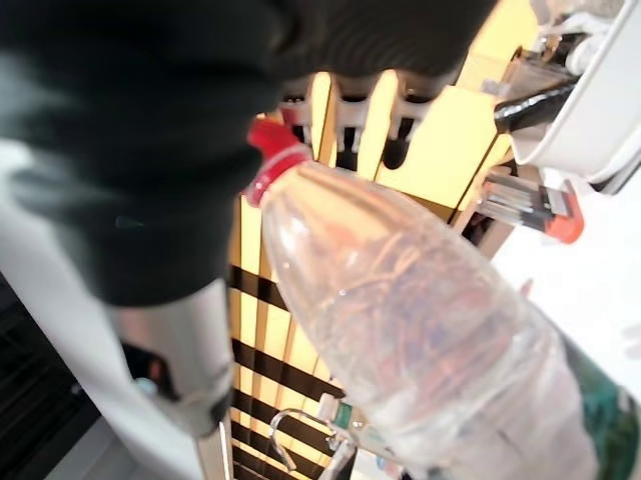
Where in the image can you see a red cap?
(272, 144)

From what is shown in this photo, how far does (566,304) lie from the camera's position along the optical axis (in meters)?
0.352

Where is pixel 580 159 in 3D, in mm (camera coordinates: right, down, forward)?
(292, -101, 340)

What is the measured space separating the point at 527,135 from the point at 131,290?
0.541 m

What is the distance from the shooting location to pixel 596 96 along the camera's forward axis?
0.303 m

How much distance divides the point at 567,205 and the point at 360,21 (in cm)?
45.5

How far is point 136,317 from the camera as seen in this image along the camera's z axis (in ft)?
0.228

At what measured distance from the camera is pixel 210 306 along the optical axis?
7.8 centimetres

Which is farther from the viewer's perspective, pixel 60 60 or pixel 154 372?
pixel 154 372

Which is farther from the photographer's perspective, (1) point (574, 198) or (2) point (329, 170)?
(1) point (574, 198)

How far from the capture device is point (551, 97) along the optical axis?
1.315 feet

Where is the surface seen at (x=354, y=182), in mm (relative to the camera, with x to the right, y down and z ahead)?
(16, -24, 108)

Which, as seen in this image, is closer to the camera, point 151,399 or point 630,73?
point 151,399

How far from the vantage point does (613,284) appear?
0.295 meters

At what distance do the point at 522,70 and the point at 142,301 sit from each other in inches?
23.55

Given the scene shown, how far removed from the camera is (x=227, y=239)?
0.073 m

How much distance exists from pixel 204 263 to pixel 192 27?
0.139 feet

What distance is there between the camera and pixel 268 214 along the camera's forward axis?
108 millimetres
